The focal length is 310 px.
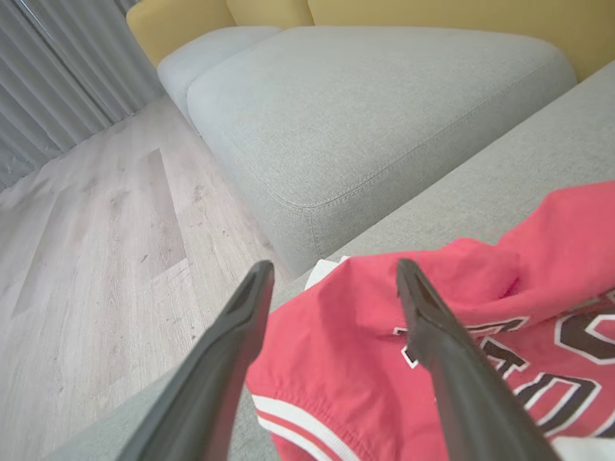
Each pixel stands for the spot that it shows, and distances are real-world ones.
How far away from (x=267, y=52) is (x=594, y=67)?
2.733ft

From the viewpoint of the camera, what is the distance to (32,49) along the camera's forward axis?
101.16 inches

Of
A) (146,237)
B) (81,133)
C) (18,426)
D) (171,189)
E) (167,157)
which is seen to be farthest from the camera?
(81,133)

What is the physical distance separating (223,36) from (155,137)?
2.818ft

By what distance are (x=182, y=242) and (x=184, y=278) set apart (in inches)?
7.74

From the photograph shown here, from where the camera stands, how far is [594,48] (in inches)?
18.59

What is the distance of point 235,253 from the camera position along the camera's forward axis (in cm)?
96.5

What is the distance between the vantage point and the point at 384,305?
0.549 ft

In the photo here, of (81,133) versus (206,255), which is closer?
(206,255)

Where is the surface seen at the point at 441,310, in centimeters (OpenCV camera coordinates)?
(3.5, 2.1, 7.9)

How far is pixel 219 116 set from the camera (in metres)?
0.797

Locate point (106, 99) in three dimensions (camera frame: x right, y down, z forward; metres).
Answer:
(-1.791, -1.172, 2.939)

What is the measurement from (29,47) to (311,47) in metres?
2.948

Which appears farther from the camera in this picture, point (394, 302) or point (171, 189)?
point (171, 189)

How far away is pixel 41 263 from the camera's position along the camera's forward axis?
1449 mm

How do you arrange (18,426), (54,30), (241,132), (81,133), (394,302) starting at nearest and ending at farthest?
(394,302) → (241,132) → (18,426) → (54,30) → (81,133)

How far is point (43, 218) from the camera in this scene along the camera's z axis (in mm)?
1883

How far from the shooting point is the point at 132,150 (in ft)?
7.120

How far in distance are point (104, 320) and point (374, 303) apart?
1.070 m

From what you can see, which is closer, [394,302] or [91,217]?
[394,302]

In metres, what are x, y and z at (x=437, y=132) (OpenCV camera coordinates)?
(0.181, -0.136, 0.425)

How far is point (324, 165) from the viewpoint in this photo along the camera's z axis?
44.1 centimetres
